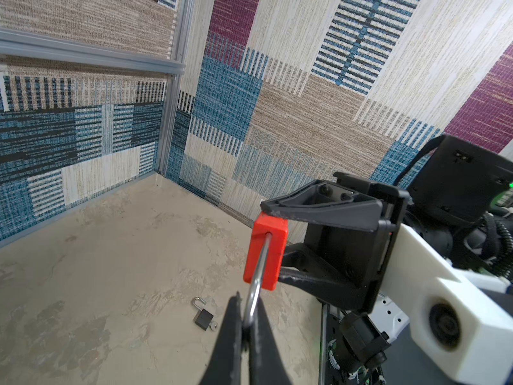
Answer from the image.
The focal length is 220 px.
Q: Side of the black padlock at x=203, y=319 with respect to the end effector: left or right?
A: left
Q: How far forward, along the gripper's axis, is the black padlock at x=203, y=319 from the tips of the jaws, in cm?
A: 23.5
